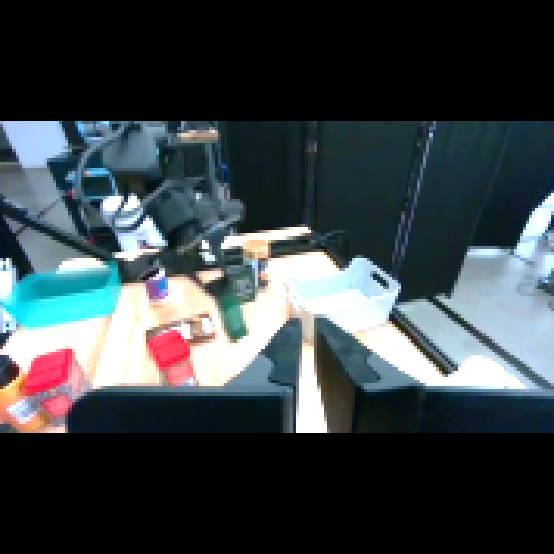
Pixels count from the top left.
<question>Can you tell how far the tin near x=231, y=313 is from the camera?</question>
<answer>~15.1 inches</answer>
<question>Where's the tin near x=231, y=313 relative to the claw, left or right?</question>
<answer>left</answer>
